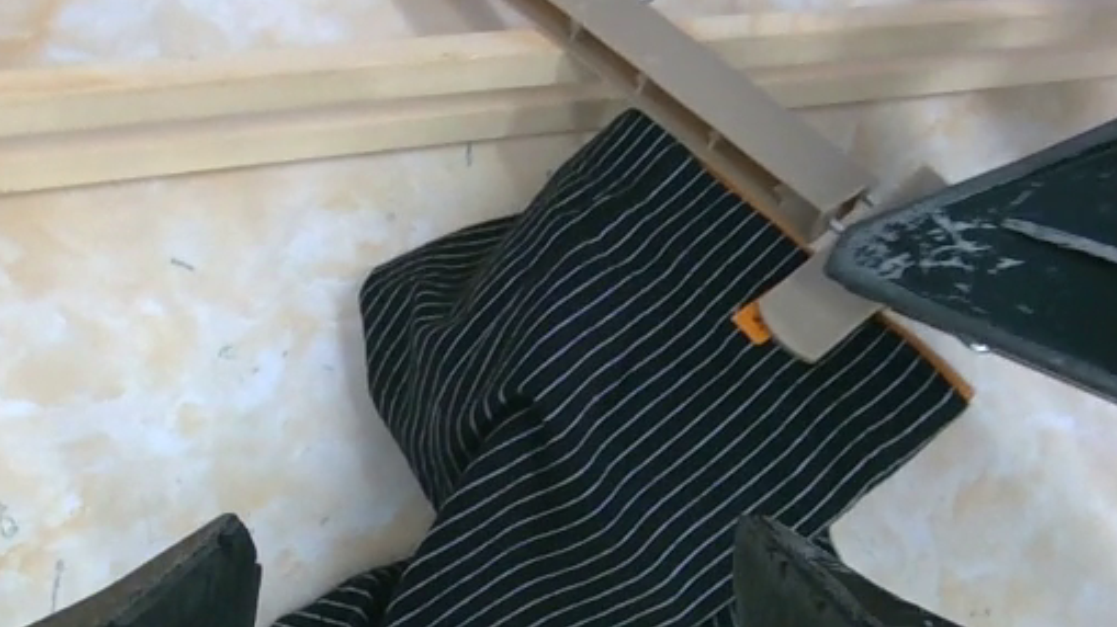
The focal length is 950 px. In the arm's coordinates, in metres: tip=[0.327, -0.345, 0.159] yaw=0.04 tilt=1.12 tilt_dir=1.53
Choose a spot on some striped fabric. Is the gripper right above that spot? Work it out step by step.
Striped fabric: pixel (598, 422)
Going straight down, the gripper lands at: (432, 586)
Gap right in the image ≈ 0.038 m
Gap up in the image ≈ 0.039 m
Image right, in the arm's axes = (cos(yaw), sin(yaw)) = (cos(0.04), sin(0.04)) = (0.999, 0.040)
Image up, in the arm's axes = (-sin(yaw), cos(yaw)) = (-0.040, 0.999)
Move = gap right × image right + gap up × image up = 0.038 × (0.999, 0.040) + 0.039 × (-0.040, 0.999) = (0.036, 0.040) m
Goal = tip + move = (0.327, -0.345) + (0.036, 0.040) = (0.363, -0.305) m
Distance to move = √(0.036² + 0.040²) = 0.054 m
Lined up (within 0.02 m)? 0.054 ≥ 0.02, so no
